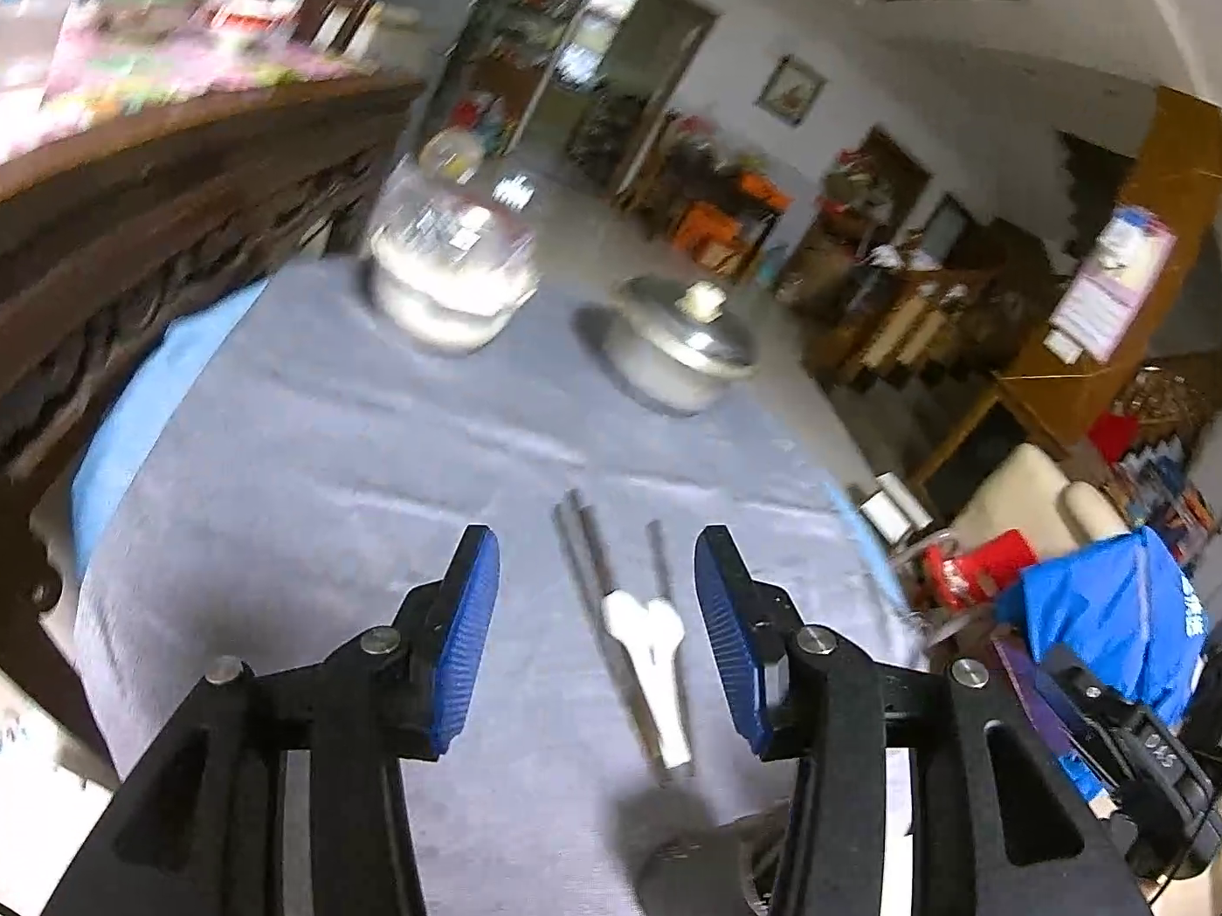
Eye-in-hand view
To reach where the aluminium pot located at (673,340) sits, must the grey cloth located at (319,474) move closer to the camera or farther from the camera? farther
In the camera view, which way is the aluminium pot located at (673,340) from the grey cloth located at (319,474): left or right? right
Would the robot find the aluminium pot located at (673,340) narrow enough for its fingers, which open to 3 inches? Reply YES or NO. NO
